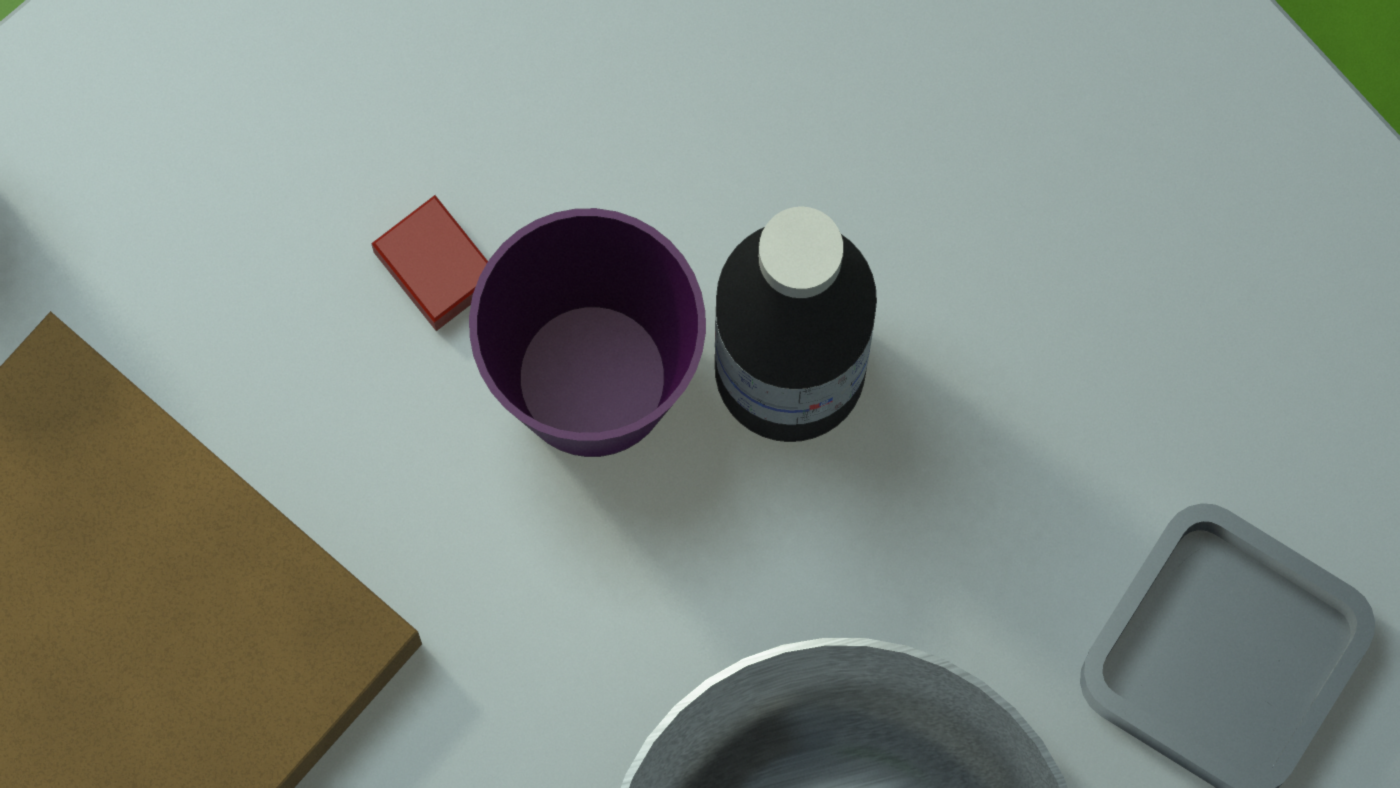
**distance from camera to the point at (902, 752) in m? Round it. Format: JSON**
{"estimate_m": 2.3}

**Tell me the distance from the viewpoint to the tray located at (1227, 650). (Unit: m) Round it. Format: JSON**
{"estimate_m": 2.3}

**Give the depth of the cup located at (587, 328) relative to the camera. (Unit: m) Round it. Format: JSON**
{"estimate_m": 2.3}

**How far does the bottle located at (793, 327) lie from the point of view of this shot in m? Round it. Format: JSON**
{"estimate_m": 2.1}

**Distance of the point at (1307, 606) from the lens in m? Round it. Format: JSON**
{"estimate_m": 2.3}

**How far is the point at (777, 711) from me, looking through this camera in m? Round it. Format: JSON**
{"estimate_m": 2.3}

